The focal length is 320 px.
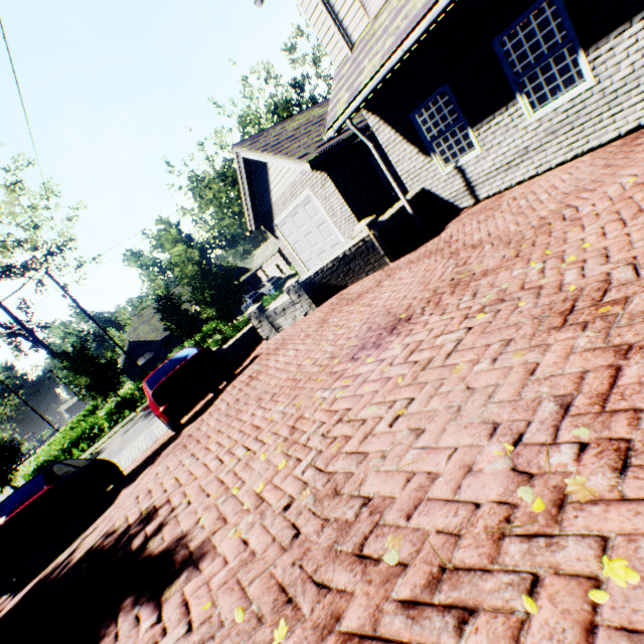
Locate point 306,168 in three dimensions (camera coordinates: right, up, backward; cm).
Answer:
(-47, 460, -966)

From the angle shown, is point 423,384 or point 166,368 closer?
point 423,384

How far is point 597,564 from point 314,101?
4919 centimetres

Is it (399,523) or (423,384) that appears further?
(423,384)

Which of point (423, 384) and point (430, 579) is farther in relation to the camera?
point (423, 384)

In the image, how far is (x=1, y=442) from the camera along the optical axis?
2106cm

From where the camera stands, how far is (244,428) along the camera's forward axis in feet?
15.1

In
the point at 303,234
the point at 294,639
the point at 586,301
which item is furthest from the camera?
the point at 303,234

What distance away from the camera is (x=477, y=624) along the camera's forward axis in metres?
1.35

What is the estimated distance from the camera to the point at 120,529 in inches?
174

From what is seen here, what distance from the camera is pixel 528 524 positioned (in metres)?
1.55

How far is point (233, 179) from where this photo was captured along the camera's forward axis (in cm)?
2997

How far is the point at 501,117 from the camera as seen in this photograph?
6.43 m

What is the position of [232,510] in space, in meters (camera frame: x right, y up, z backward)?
(-0.85, -1.81, -3.08)

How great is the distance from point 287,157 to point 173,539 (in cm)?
1009

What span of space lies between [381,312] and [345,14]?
22.6 feet

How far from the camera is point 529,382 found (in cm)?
226

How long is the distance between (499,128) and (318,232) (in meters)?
7.11

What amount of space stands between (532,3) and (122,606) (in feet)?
31.5

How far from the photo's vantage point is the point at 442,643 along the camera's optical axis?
1.36m

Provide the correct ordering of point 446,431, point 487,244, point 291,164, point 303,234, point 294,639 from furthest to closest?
point 303,234, point 291,164, point 487,244, point 446,431, point 294,639

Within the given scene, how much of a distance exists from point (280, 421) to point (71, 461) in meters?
8.02

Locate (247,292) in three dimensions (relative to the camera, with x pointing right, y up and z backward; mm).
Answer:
(-10331, 4091, -44375)
